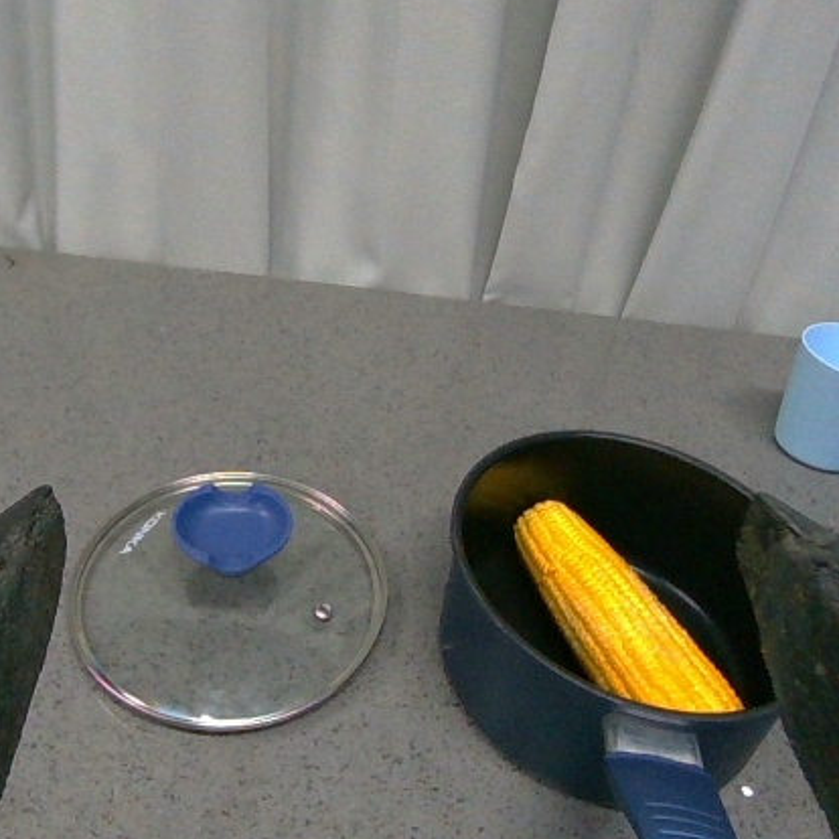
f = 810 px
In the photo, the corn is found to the right of the gripper.
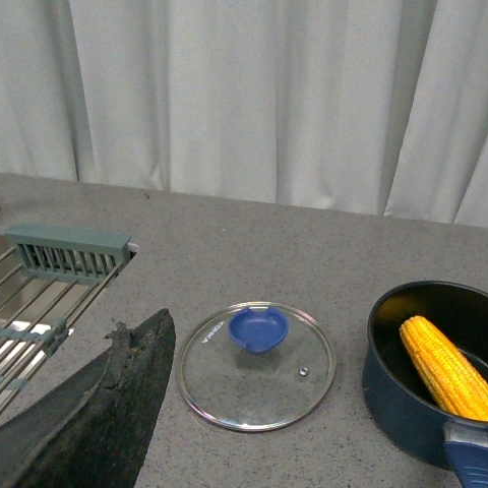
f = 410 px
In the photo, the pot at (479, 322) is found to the right of the gripper.
